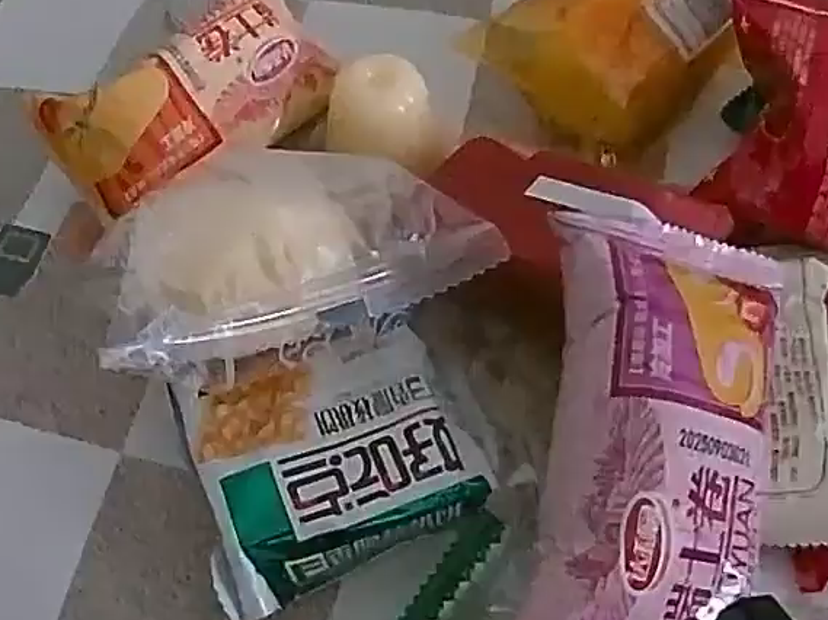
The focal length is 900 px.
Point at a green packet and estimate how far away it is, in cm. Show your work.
Pixel: (329, 453)
Endpoints: (208, 501), (469, 428)
Size in pixels = √((469 - 208)² + (501 - 428)²) = 271 px
Real size ≈ 6.1 cm
Distance from the camera = focal length · real size / size in pixels = 900 · 6.1 / 271 = 20.3 cm
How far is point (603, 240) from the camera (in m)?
0.183
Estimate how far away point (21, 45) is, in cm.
32.2
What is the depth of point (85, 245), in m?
0.270
